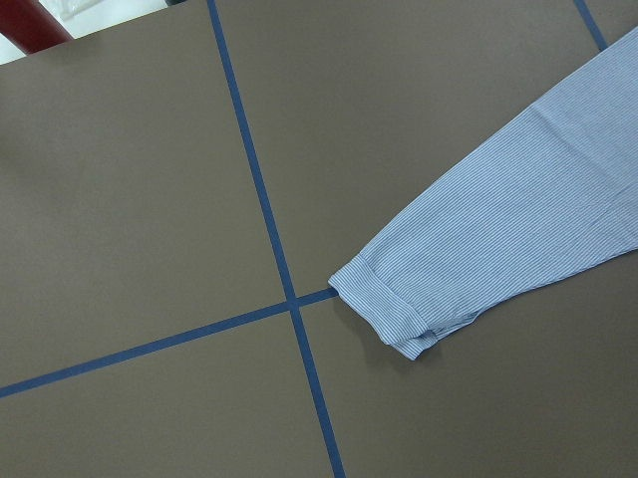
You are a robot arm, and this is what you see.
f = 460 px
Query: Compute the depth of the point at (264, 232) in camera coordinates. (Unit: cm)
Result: 49.0 centimetres
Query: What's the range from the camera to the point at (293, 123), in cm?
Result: 51.5 centimetres
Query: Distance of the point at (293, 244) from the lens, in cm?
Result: 48.3 centimetres
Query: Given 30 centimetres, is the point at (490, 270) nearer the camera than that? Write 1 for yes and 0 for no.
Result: 0
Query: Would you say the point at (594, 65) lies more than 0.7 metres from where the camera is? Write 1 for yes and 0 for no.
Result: 0
